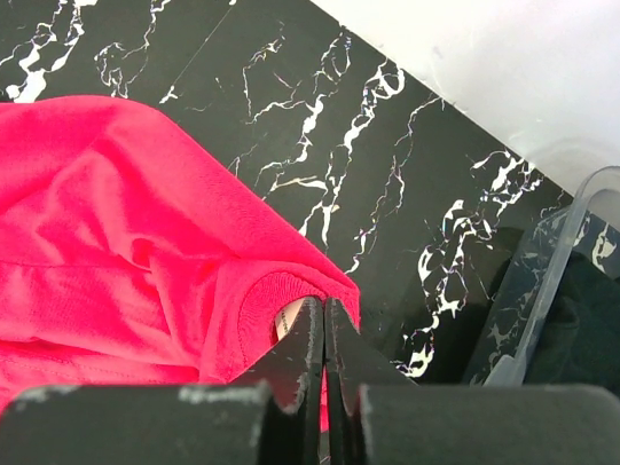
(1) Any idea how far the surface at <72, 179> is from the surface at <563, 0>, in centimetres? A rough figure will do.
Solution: 31 centimetres
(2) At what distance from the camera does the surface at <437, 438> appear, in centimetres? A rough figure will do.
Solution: 3 centimetres
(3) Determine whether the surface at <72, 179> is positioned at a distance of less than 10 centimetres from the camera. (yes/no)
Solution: no
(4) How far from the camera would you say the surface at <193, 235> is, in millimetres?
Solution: 269 millimetres
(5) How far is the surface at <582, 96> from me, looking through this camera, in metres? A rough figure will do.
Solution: 0.31 metres
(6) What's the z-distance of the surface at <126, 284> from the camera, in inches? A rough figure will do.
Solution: 10 inches
